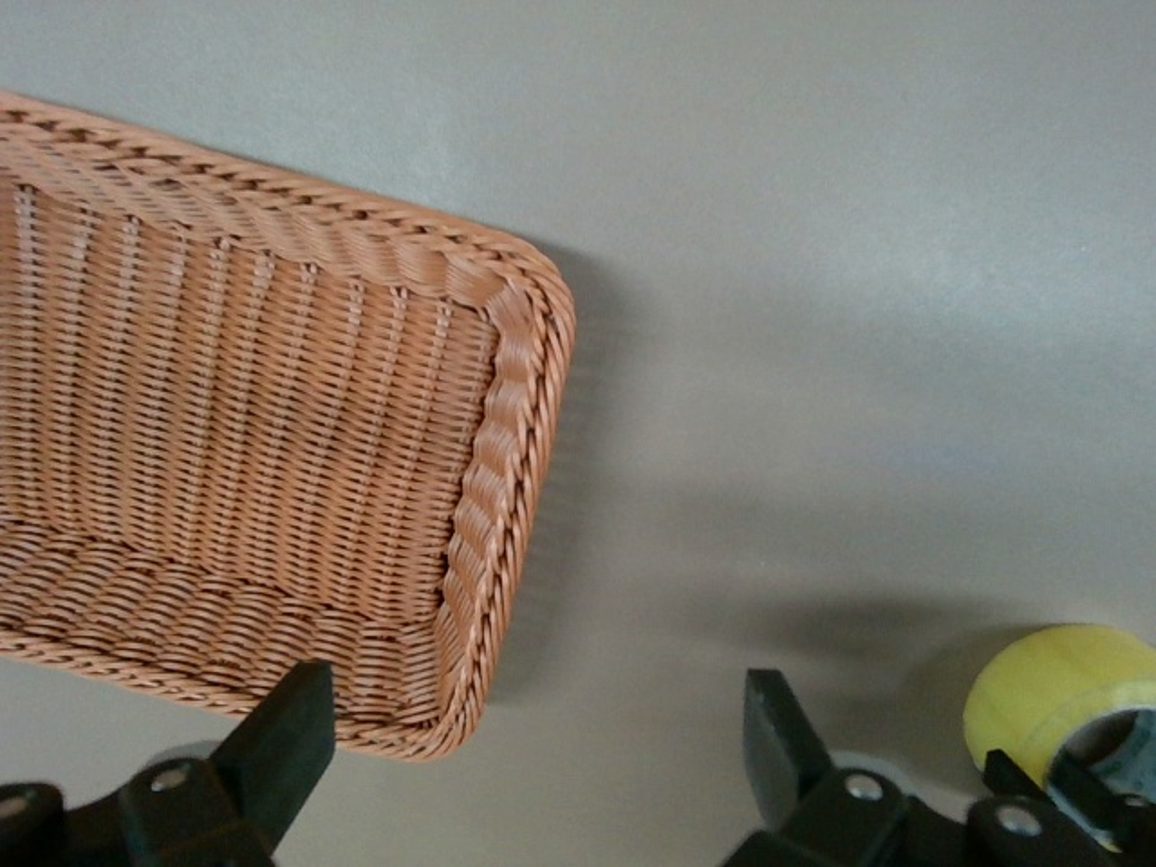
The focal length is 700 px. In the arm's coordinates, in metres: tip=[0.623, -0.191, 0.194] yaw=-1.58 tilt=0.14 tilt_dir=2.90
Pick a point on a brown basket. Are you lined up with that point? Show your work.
Brown basket: pixel (282, 383)
Where the gripper would land: (575, 477)
Offset right in the picture ≈ -0.142 m
Offset up in the picture ≈ 0.051 m
Picture right, in the arm's axes = (cos(yaw), sin(yaw)) = (cos(-1.58), sin(-1.58)) = (-0.009, -1.000)
Picture up, in the arm's axes = (-sin(yaw), cos(yaw)) = (1.000, -0.009)
Move = offset right × picture right + offset up × picture up = -0.142 × (-0.009, -1.000) + 0.051 × (1.000, -0.009) = (0.052, 0.142) m
New position = tip + move = (0.623, -0.191) + (0.052, 0.142) = (0.675, -0.049) m
Distance to move = √(0.052² + 0.142²) = 0.151 m
Lined up (within 0.02 m)? 0.151 ≥ 0.02, so no
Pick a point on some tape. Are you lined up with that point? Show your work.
Tape: pixel (1070, 687)
Where the gripper would land: (575, 477)
Offset right in the picture ≈ 0.238 m
Offset up in the picture ≈ -0.097 m
Picture right, in the arm's axes = (cos(yaw), sin(yaw)) = (cos(-1.58), sin(-1.58)) = (-0.009, -1.000)
Picture up, in the arm's axes = (-sin(yaw), cos(yaw)) = (1.000, -0.009)
Move = offset right × picture right + offset up × picture up = 0.238 × (-0.009, -1.000) + (-0.097) × (1.000, -0.009) = (-0.099, -0.237) m
New position = tip + move = (0.623, -0.191) + (-0.099, -0.237) = (0.524, -0.428) m
Distance to move = √((-0.099)² + (-0.237)²) = 0.257 m
Lined up (within 0.02 m)? 0.257 ≥ 0.02, so no
